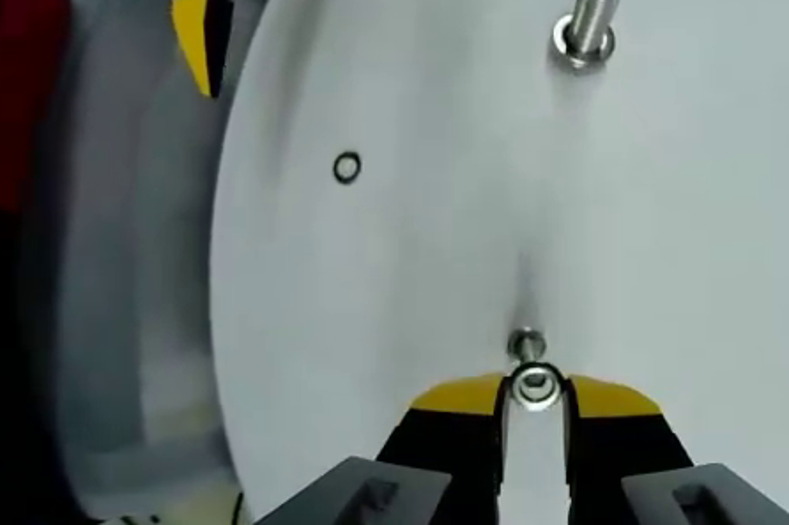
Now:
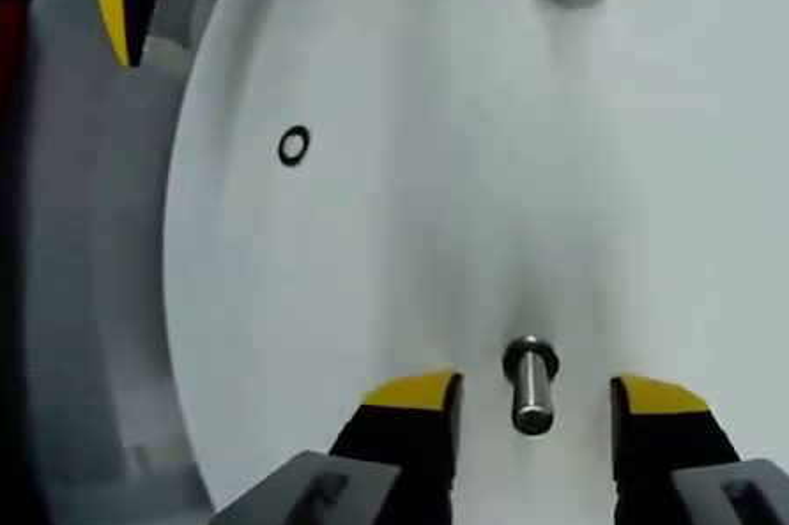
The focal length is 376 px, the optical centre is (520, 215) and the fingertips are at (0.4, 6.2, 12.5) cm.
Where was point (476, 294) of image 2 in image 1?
[489, 306]
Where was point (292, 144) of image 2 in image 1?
[345, 166]
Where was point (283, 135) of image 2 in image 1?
[337, 157]
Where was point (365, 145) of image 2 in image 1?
[408, 176]
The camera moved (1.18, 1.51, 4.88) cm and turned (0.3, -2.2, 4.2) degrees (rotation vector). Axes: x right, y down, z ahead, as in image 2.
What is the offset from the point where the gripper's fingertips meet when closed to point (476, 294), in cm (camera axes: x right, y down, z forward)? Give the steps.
In image 1: (489, 306)
Lens distortion: small
Corrected for the turn = (489, 306) rotated by (-0.3, 2.2, -4.2) degrees = (510, 309)
Parallax in x = 510 - 476 = 34 px
Pixels from centre = 510 - 520 = -10 px
Depth = (focal length * move right - pixels from centre * move ahead) / parallax = (376 * 1.18 - (-10) * 4.88) / 34 = (443.68 - (-48.8)) / 34 = 492.48 / 34 = 14.5 cm
Right of the camera = (x - centre x) * depth / focal length = (476 - 520) * 14.5 / 376 = -1.7 cm
Down from the camera = (y - centre y) * depth / focal length = (294 - 215) * 14.5 / 376 = 3.0 cm
Offset = (right, down, depth) - fingertips = (-1.7, 3.0, 14.5) - (0.4, 6.2, 12.5) = (-2.1, -3.2, 2.0) cm
Would closing now pinch that exact spot? no
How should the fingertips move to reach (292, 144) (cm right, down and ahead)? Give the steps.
In image 1: (345, 166)
Lens distortion: too large to triangulate
Depth: about 14.9 cm
Right of the camera: about -10.6 cm
Down from the camera: about -3.3 cm
Offset = (right, down, depth) - fingertips = (-10.6, -3.3, 14.9) - (0.4, 6.2, 12.5) = (-11.0, -9.5, 2.4) cm
Would closing now pinch that exact spot? no
